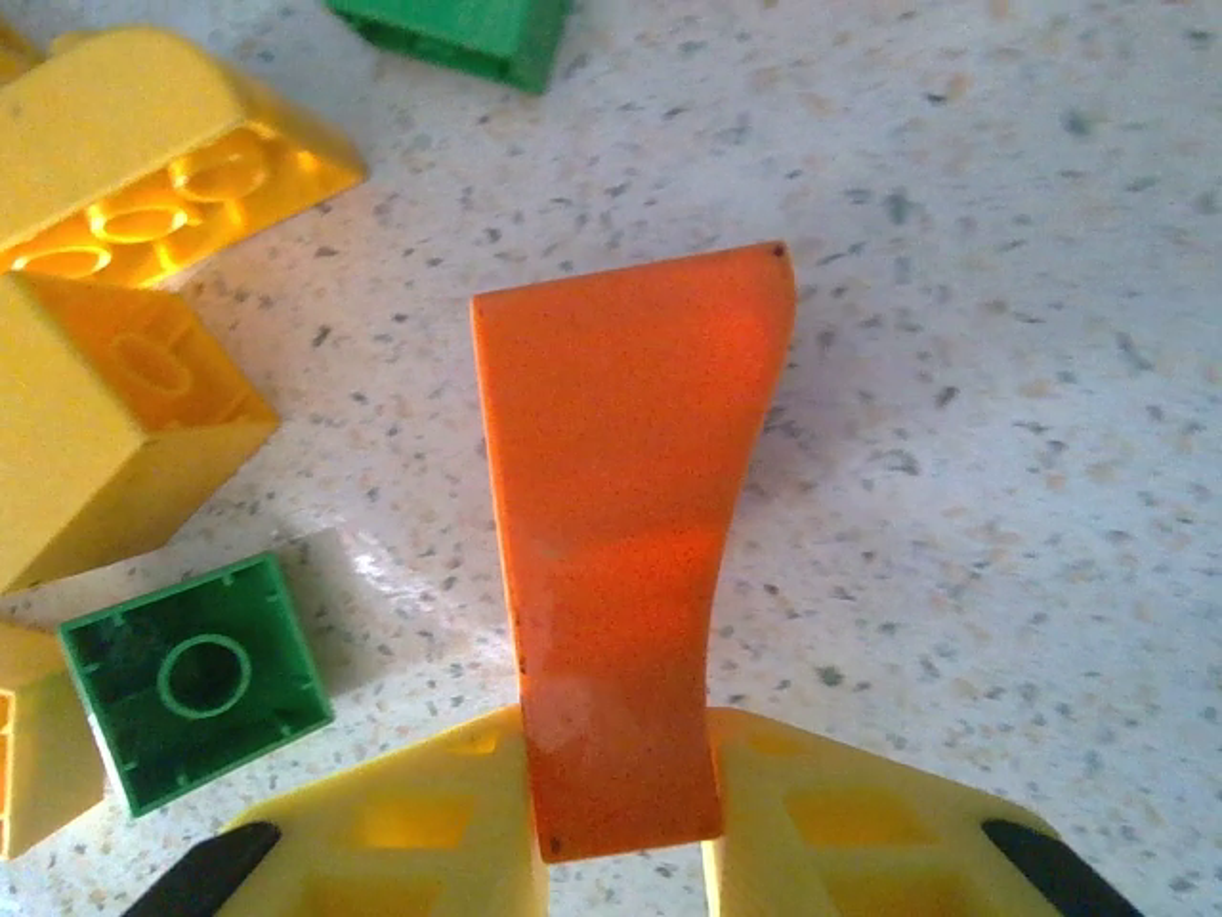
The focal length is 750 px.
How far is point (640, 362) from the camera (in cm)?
8.2
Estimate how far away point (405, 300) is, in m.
0.127
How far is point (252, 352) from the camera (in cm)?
13.3
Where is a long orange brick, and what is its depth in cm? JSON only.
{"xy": [631, 554], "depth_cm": 7.9}
